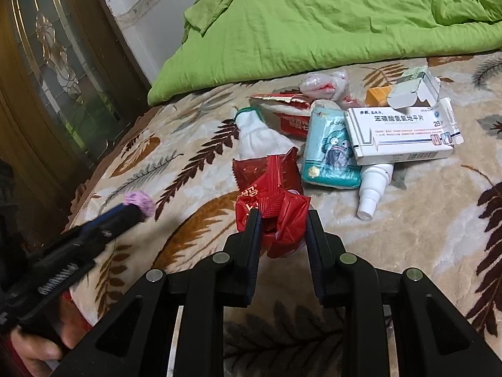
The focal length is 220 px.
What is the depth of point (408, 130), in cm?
18.0
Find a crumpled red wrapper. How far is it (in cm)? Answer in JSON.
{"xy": [281, 215], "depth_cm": 11.4}
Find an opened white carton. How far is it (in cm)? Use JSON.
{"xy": [415, 89], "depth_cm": 17.5}
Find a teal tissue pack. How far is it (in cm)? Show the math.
Pixel: (330, 150)
Endpoints: (329, 187), (340, 108)
Size in pixels = sqrt((340 - 329)^2 + (187 - 108)^2) = 80 px
Physical size ≈ 7.7 cm
Distance = focal length * physical size / size in pixels = 220 * 7.7 / 80 = 21.2 cm
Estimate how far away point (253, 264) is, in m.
0.080
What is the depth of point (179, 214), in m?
0.251
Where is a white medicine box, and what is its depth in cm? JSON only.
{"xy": [400, 135], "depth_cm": 17.7}
